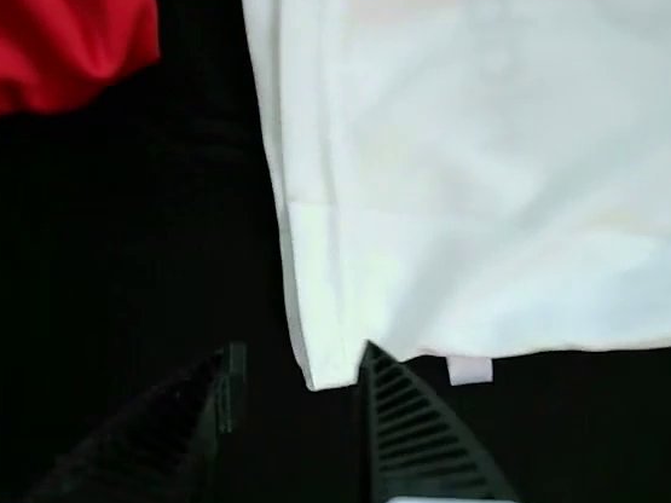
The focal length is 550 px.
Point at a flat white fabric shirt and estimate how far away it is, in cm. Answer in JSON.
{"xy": [482, 171], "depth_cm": 18.9}
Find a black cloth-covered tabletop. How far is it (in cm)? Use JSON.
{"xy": [97, 256], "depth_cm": 19.1}
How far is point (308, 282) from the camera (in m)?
0.190
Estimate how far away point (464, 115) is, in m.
0.189
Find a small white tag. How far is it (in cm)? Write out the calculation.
Position in the image: (470, 371)
Edge pixels: (449, 370), (492, 370)
Apparent size = 492 - 449 = 43 px
True size ≈ 1.5 cm
Depth = focal length × true size / apparent size = 550 × 1.5 / 43 = 19.2 cm
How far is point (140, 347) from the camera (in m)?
0.193
